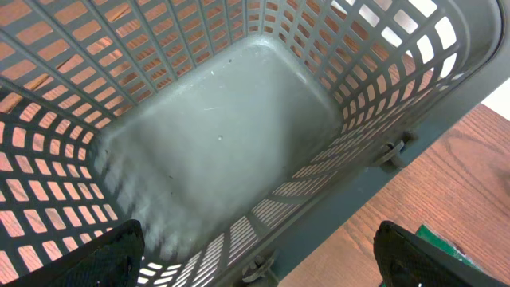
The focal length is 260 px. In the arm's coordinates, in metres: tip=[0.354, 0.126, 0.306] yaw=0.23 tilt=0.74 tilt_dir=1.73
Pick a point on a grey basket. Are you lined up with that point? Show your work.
Grey basket: pixel (324, 75)
Where the gripper would land, going straight down: (243, 223)
Gap right in the picture ≈ 0.120 m
Gap up in the picture ≈ 0.218 m
Picture right, in the arm's axes = (cos(yaw), sin(yaw)) = (cos(0.23), sin(0.23)) = (0.974, 0.228)
Picture up, in the arm's axes = (-sin(yaw), cos(yaw)) = (-0.228, 0.974)
Move = gap right × picture right + gap up × picture up = 0.120 × (0.974, 0.228) + 0.218 × (-0.228, 0.974) = (0.067, 0.240) m
New position = tip + move = (0.354, 0.126) + (0.067, 0.240) = (0.421, 0.366) m
Length of the move = √(0.067² + 0.240²) = 0.249 m
Lined up (within 0.02 m)? 0.249 ≥ 0.02, so no
